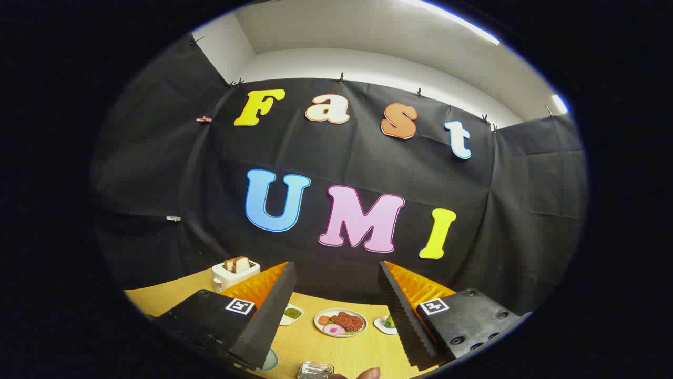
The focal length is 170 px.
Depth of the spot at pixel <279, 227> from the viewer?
Approx. 69.2 cm
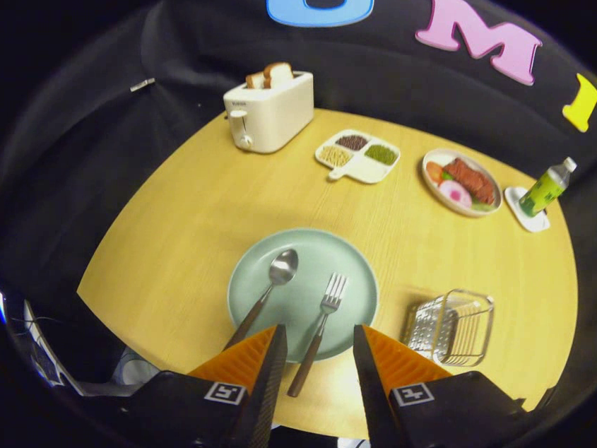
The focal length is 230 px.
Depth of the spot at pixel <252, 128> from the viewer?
Approx. 43.3 cm
